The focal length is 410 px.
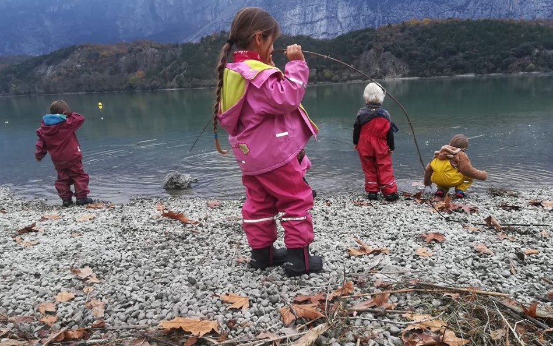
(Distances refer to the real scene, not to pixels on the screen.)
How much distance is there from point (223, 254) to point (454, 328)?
6.97ft

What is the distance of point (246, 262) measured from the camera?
11.6 feet

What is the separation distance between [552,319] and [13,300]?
11.8ft

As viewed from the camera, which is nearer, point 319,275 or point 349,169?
point 319,275

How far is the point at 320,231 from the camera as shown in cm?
460

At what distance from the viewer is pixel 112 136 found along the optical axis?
1789 centimetres

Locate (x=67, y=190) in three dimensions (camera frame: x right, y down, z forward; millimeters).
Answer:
(-4000, 329, 7812)

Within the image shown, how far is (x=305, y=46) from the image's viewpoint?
78.8m

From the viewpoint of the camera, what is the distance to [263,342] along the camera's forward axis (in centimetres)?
228

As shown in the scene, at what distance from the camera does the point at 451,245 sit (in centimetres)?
379

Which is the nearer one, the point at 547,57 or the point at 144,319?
the point at 144,319

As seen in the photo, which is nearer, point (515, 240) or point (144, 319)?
point (144, 319)

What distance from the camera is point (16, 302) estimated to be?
2994mm

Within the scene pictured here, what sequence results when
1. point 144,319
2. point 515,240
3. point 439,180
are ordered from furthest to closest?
point 439,180 > point 515,240 > point 144,319

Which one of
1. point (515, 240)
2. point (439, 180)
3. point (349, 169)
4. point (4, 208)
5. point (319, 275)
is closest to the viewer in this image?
point (319, 275)

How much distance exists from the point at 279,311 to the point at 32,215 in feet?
18.1

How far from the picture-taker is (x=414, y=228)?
4.43 meters

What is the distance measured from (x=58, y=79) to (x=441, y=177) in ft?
288

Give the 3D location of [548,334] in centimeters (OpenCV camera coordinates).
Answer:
(150, 89, 225)

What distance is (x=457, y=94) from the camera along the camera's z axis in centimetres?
3084

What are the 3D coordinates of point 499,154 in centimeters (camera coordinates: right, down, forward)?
(583, -50, 1070)

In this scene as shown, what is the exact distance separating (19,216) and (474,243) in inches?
258

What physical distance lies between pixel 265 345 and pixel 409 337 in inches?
31.6
